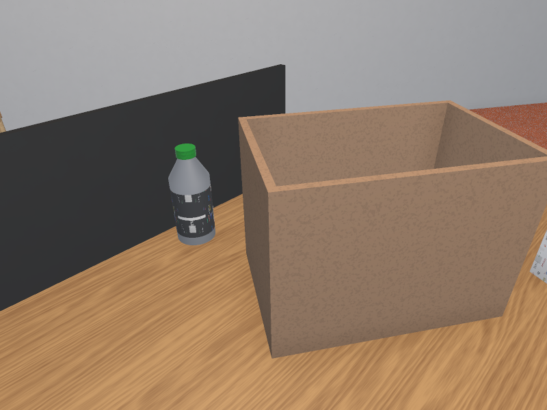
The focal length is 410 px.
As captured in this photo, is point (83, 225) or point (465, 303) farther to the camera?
point (83, 225)

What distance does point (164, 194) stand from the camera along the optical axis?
3.567 feet

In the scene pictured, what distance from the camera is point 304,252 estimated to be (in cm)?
39.5

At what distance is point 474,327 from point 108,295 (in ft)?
1.58

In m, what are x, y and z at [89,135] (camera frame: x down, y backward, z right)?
(-0.151, -0.885, -0.402)

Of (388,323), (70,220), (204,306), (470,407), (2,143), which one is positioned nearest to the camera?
(470,407)

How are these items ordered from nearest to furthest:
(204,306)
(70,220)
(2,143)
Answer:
(204,306) → (2,143) → (70,220)

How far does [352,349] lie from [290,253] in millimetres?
168

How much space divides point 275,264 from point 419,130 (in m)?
0.32

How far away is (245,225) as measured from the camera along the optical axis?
587 millimetres

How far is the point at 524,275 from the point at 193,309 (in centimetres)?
47.0

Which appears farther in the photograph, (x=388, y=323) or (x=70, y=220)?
(x=70, y=220)

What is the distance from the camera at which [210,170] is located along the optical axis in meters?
1.17

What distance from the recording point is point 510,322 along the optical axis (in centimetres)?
50.7

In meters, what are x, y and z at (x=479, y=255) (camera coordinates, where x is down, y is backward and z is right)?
(0.057, -0.450, 0.229)

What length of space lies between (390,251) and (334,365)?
0.15m

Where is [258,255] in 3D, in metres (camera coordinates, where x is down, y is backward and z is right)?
(0.060, -0.480, -0.018)

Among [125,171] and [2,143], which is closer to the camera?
[2,143]

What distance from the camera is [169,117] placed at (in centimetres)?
101.2

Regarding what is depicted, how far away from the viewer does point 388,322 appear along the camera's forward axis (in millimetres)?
476

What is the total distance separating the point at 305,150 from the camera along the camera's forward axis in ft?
1.81

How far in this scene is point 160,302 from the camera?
545mm

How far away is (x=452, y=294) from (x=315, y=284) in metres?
0.17
